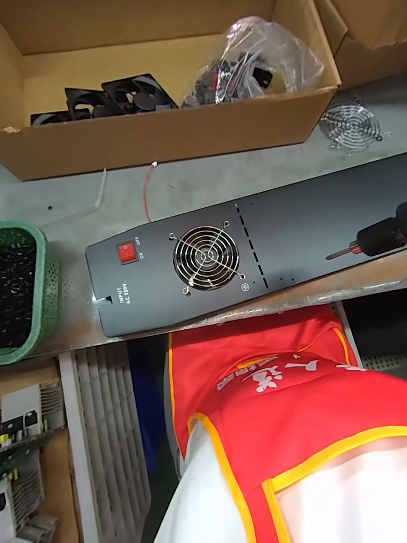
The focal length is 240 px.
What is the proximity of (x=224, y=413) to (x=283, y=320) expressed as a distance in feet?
0.86

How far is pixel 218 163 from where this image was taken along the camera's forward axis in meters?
0.40

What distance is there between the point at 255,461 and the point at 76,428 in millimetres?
327

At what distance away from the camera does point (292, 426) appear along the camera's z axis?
0.22 metres

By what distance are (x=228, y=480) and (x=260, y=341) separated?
0.30 metres

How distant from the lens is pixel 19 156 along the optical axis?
0.34 meters

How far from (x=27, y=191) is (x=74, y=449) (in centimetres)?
41.8

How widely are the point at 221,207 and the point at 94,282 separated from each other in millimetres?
212

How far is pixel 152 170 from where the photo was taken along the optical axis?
1.302ft

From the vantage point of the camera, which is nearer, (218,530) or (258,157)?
(218,530)

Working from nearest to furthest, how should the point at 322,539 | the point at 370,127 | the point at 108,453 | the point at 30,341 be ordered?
the point at 322,539
the point at 30,341
the point at 370,127
the point at 108,453

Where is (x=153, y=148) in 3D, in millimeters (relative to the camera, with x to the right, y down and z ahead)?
(-79, -193, 374)

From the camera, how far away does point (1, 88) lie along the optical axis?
36.9cm

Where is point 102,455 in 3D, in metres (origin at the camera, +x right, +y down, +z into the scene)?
(-0.197, 0.359, 0.464)

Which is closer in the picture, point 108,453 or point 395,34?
point 395,34

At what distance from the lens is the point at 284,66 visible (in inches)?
14.52

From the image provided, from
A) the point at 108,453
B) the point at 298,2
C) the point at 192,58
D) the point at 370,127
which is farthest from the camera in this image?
the point at 192,58

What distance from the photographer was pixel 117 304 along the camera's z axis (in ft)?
1.05

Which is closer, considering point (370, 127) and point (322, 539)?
point (322, 539)

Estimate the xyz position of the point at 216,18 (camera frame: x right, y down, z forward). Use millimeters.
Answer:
(28, -548, 517)

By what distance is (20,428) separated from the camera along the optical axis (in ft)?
1.12

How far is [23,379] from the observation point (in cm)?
44.9

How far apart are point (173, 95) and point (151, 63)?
0.289 feet
